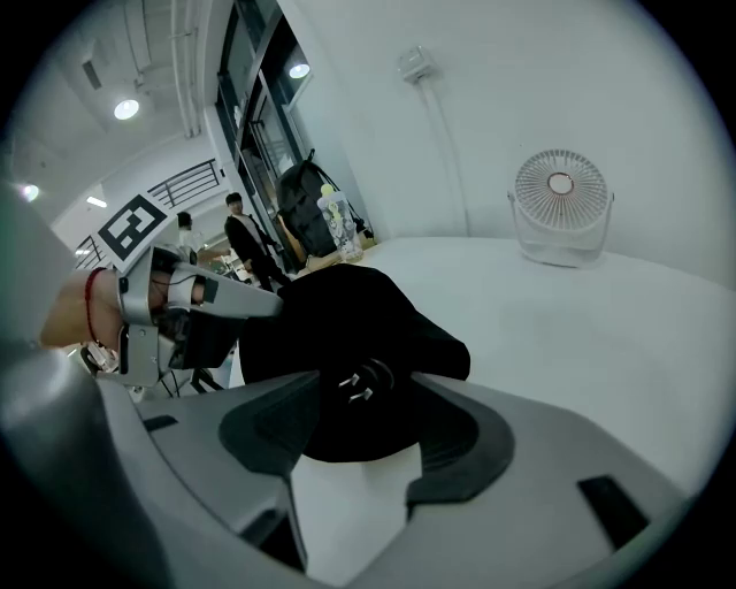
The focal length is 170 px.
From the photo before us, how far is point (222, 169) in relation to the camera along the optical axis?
8.282ft

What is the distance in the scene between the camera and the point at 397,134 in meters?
0.422

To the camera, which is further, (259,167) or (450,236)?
(259,167)

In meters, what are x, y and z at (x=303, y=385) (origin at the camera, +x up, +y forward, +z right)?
(-0.047, 0.076, -0.030)

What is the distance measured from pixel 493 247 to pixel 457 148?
278mm

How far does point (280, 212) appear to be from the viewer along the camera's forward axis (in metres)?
0.622

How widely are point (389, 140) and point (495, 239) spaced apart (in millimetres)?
439

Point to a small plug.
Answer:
[357,383]

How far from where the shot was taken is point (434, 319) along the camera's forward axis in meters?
0.213

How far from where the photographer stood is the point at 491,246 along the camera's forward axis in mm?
330

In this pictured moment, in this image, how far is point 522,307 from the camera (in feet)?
0.549

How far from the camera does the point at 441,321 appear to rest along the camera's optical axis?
0.205 m

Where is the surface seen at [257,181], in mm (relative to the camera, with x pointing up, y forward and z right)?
(1773, 2285, -1734)

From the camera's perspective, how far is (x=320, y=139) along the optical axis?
3.495 feet

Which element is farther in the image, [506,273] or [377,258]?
[377,258]

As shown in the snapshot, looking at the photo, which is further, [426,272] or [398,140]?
[398,140]

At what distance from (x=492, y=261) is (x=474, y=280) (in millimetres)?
74

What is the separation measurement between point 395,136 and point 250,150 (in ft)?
9.579
